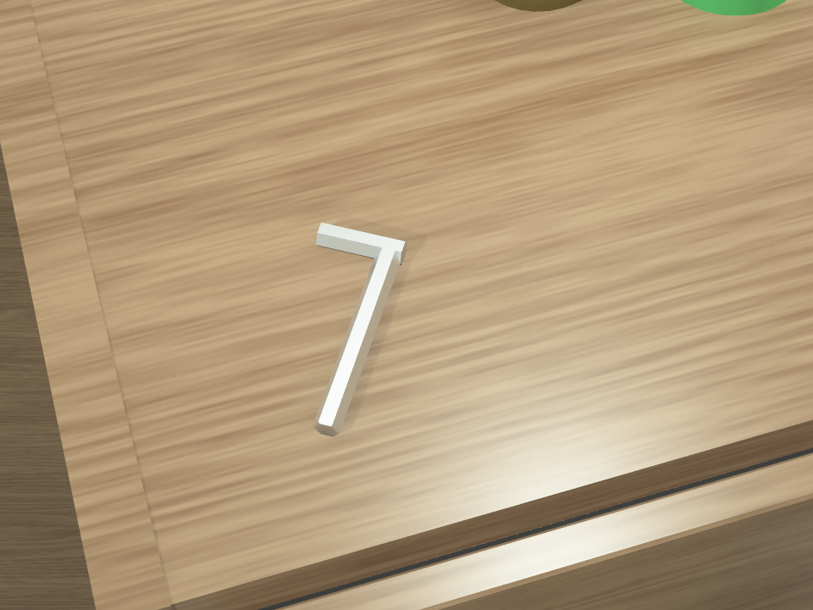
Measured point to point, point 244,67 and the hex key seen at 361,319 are 10.0 centimeters apart.
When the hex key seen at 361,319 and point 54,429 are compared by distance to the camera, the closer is the hex key seen at 361,319.
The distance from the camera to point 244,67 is 44.1 centimeters.
